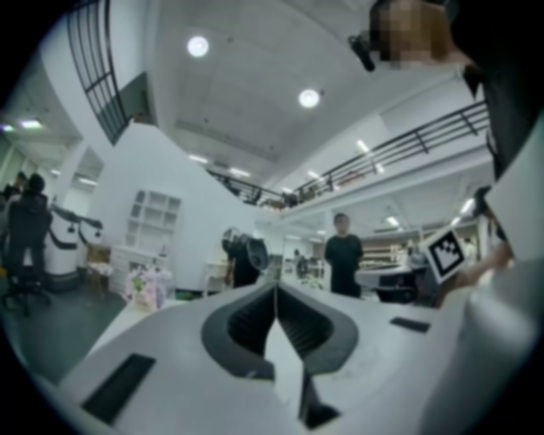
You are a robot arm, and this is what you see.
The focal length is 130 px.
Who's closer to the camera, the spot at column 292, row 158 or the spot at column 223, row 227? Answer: The spot at column 223, row 227 is the nearer one.
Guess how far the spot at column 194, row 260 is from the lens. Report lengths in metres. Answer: That's 2.33 metres.
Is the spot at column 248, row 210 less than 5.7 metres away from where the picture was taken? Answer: yes
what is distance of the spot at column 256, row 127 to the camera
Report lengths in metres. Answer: It's about 4.92 metres away.
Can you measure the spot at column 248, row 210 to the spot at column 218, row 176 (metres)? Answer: Somewhere around 2.47 metres.
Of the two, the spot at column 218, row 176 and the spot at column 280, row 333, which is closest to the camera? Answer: That's the spot at column 280, row 333.
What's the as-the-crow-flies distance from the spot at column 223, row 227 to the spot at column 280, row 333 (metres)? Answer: I'd say 2.67 metres.
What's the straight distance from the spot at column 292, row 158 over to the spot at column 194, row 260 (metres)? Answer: Close to 5.47 metres.
